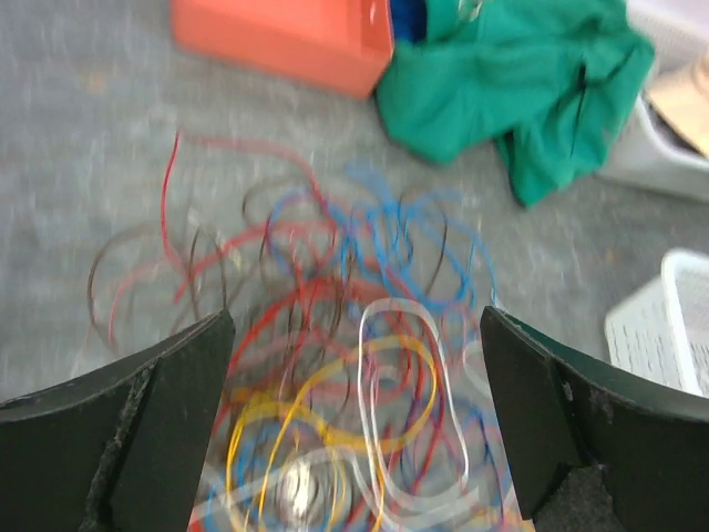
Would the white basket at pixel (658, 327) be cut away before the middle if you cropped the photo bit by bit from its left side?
No.
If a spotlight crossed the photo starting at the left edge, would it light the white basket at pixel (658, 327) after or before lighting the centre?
After.
